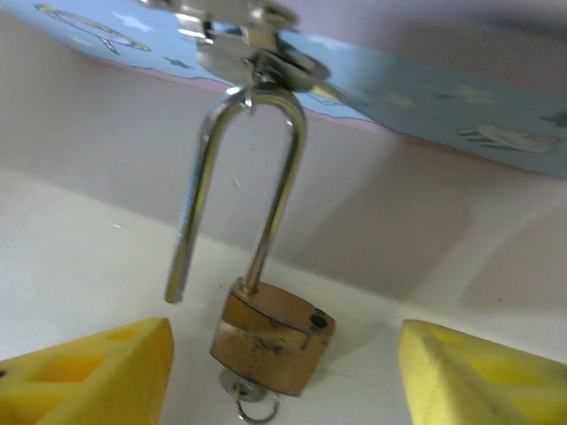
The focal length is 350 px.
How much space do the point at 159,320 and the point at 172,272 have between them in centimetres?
1.7

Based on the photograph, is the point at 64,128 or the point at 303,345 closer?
the point at 303,345

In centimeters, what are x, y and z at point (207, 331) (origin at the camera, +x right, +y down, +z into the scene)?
(-2.5, 4.0, 11.5)

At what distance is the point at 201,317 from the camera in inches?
4.54

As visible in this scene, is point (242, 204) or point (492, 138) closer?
point (492, 138)

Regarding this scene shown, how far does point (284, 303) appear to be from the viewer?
9.6cm

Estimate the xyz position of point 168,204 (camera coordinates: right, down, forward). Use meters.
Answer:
(-0.038, -0.003, 0.116)

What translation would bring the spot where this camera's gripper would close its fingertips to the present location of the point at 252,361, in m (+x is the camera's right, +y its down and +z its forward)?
(-0.009, 0.008, 0.002)

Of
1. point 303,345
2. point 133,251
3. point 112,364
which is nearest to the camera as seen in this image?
point 112,364

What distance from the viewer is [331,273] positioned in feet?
0.35

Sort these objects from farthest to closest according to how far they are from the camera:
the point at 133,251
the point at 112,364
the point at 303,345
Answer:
the point at 133,251 → the point at 303,345 → the point at 112,364

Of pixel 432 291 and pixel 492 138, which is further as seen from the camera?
pixel 432 291

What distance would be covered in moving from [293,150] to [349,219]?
0.04 meters

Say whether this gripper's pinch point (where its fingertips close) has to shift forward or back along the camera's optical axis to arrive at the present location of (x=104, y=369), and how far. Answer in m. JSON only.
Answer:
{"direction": "back", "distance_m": 0.028}

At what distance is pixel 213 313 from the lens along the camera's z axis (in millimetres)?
114

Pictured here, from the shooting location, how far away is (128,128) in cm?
11.8

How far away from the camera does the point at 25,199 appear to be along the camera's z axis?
128mm

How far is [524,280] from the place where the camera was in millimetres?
95

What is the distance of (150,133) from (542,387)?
120mm

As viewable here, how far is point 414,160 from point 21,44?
14.2 cm

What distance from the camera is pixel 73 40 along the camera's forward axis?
0.329 ft

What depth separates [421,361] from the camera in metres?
0.08

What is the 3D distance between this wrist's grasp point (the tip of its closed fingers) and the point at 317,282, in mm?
20

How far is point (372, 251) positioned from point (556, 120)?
0.06 metres

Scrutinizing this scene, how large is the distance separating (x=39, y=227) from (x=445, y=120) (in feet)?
0.45

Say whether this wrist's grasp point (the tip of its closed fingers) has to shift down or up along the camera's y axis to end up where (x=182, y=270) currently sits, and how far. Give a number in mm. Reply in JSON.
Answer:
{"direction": "up", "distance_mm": 20}

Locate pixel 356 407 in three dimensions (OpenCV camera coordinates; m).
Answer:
(0.023, 0.060, 0.106)
